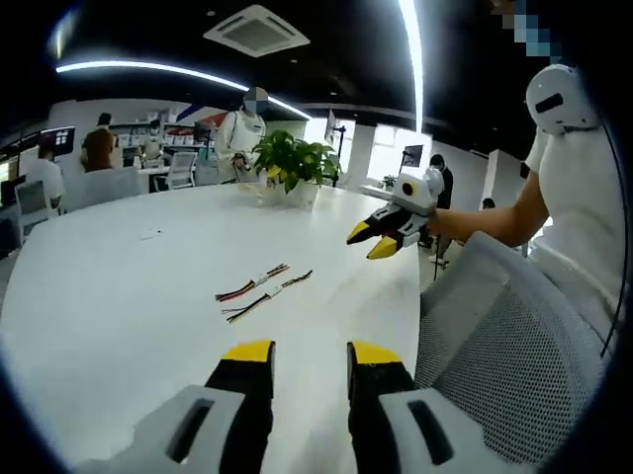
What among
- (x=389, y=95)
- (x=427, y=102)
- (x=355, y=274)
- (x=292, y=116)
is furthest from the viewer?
(x=292, y=116)

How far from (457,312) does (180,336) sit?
37.5 cm

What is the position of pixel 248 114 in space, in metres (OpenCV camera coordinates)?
(-0.504, -1.019, 1.346)

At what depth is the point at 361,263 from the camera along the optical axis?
1.525 feet

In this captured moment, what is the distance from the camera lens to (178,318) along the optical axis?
0.21 meters

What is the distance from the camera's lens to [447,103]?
2.56 meters

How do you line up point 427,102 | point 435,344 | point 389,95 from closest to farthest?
1. point 435,344
2. point 427,102
3. point 389,95

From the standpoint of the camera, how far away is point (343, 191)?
178.5cm

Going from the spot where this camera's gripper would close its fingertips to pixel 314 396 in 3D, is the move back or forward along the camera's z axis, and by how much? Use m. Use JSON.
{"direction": "forward", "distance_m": 0.036}

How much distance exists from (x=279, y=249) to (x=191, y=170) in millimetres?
2927

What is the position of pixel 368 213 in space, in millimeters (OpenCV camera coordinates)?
(278, -155, 1025)

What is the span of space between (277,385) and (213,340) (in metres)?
0.09

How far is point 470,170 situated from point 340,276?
5.64 m

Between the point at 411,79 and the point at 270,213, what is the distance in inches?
139.41

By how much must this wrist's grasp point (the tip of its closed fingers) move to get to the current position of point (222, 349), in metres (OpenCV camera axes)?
(-0.097, 0.064, 0.068)

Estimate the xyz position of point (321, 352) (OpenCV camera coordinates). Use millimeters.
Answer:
(10, 123, 217)

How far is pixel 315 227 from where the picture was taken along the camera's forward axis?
65.7 cm

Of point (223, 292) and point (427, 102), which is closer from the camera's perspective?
point (223, 292)

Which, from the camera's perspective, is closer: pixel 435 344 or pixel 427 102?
pixel 435 344

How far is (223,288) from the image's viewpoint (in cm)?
29.2

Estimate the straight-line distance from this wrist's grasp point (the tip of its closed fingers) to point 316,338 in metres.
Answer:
0.13

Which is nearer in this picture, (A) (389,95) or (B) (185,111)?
(A) (389,95)

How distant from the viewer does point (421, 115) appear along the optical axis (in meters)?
3.16

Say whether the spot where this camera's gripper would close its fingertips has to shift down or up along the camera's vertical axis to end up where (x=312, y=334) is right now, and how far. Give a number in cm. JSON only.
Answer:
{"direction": "down", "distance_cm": 6.1}

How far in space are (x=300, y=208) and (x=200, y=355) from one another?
740mm

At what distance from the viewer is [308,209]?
86.6 centimetres

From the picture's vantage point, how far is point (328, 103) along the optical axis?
4.40 meters
